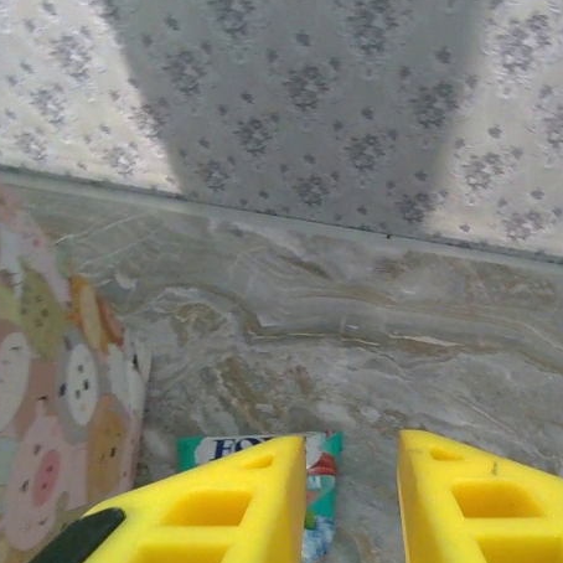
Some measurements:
Which way is the teal packet from the fingertips, left or right, and how far (centimetres)? Return JSON. Positive means right.
Answer:
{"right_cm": -2.0}
How much further along its pointing direction must the tool tip go to reach the level of the teal packet (centimetres)? Return JSON.
Answer:
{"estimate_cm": 22.7}
